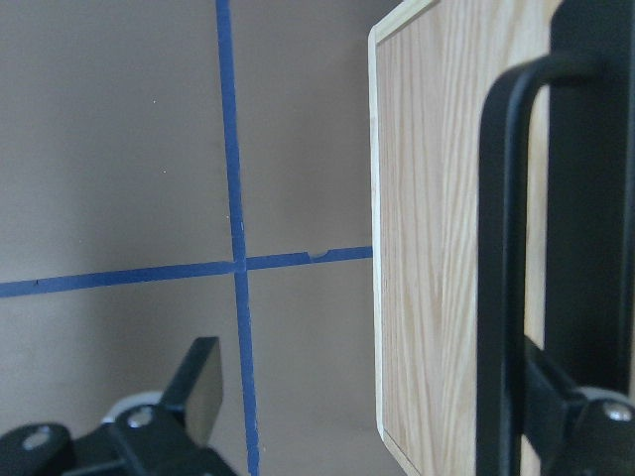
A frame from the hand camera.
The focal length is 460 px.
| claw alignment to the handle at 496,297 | right by 36 mm, up by 28 mm |
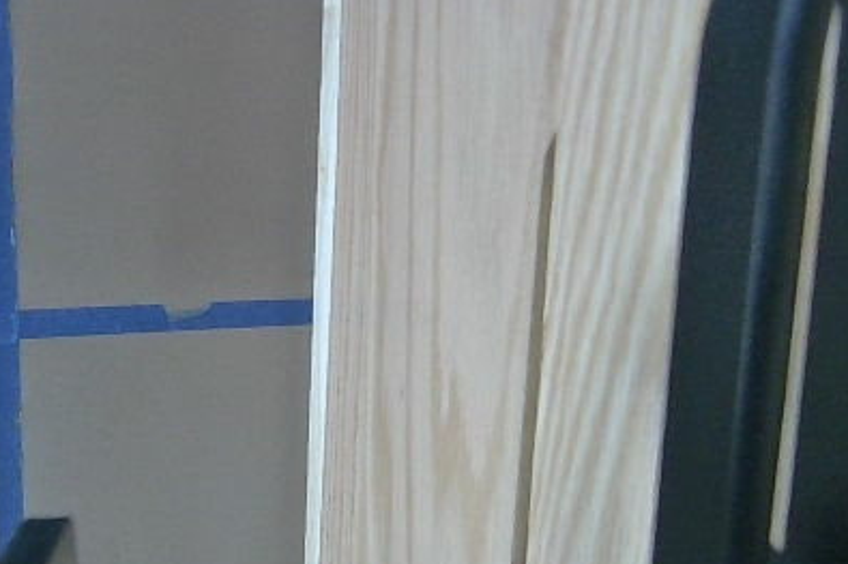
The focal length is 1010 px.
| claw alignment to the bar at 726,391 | right by 40 mm, up by 36 mm |
